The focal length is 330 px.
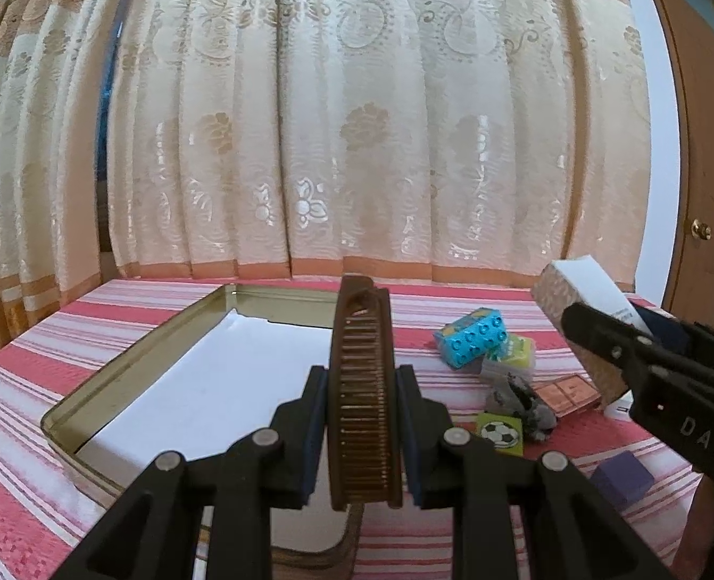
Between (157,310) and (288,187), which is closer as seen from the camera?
(157,310)

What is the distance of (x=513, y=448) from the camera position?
0.533ft

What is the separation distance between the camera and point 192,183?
48.8 cm

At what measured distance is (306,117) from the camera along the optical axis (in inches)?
17.42

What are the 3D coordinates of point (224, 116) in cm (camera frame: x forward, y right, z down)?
(46.5, -22.6, -29.6)

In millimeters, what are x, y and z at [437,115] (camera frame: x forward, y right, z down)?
(470, 131, -288)

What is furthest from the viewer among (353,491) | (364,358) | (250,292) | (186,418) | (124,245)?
(124,245)

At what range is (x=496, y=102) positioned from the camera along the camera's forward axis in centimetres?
44.2

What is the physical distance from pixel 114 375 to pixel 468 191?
54.3 centimetres

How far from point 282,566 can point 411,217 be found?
49.9 cm

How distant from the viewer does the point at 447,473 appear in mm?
68

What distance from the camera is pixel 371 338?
126 mm

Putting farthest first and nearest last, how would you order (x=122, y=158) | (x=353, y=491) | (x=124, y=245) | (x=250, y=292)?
(x=124, y=245) > (x=122, y=158) > (x=250, y=292) > (x=353, y=491)

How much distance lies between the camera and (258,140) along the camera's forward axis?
1.493ft

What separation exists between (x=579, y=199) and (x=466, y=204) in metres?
0.23

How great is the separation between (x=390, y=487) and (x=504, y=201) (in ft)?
1.74

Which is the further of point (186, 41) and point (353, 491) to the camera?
point (186, 41)

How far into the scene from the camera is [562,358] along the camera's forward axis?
31.7cm

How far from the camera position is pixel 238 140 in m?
0.46

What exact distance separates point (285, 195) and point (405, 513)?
46.8cm

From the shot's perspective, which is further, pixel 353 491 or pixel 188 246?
pixel 188 246

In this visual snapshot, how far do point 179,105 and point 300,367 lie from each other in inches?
19.09

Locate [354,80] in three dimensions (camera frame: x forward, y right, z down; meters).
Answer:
(0.459, -0.006, -0.349)
